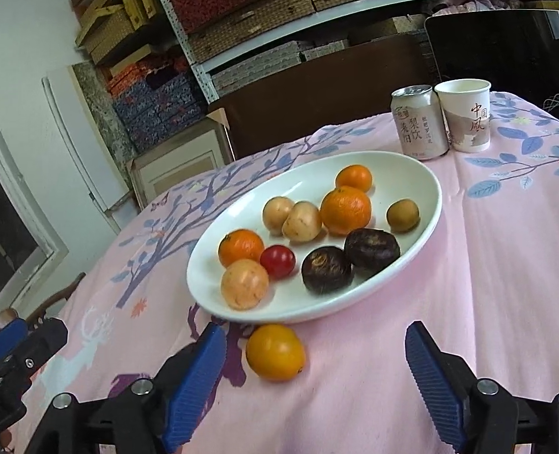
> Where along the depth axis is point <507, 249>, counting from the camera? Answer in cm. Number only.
18
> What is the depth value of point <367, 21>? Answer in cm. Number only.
101
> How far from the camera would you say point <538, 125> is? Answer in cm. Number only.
28
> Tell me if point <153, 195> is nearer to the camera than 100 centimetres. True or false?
False
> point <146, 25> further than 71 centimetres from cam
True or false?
True
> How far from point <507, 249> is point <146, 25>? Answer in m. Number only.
1.65
